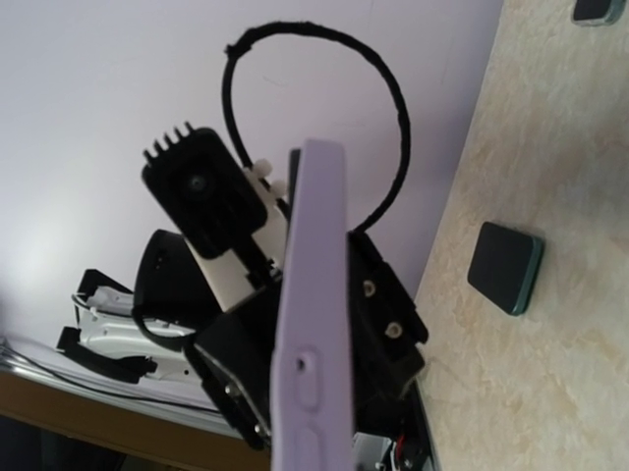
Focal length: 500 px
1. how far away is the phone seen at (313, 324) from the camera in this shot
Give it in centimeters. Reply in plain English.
Measured from the camera, the phone seen at (313, 324) is 8.2 cm away.
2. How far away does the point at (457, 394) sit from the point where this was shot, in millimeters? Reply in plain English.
The distance from the camera to the point at (457, 394) is 508 mm.
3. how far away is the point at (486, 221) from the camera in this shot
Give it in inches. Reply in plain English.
The point at (486, 221) appears at a camera distance of 20.8 in.
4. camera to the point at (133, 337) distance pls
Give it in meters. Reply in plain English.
The z-distance from the camera to the point at (133, 337) is 0.424 m.
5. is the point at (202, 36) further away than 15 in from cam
yes
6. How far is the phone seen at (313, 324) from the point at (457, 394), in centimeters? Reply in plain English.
The vector from the phone seen at (313, 324) to the point at (457, 394) has a length of 48.0 cm.
